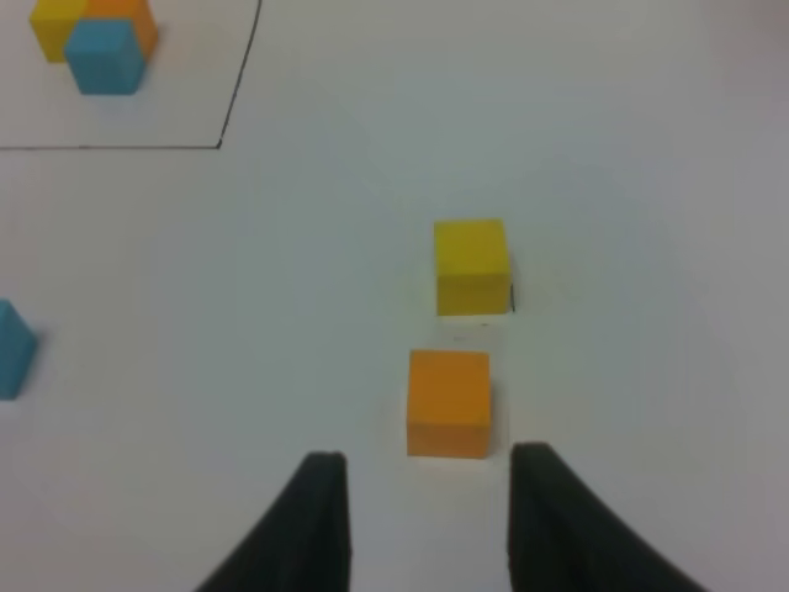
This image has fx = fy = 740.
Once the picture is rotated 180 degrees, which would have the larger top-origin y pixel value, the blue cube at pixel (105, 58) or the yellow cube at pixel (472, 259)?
The blue cube
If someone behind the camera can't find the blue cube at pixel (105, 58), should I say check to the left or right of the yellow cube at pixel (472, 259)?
Left
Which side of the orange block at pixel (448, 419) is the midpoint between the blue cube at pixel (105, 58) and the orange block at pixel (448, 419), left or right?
Left
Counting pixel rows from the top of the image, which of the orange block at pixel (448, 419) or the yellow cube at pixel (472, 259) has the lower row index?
The yellow cube
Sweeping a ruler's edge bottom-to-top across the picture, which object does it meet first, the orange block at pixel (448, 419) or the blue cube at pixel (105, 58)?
The orange block
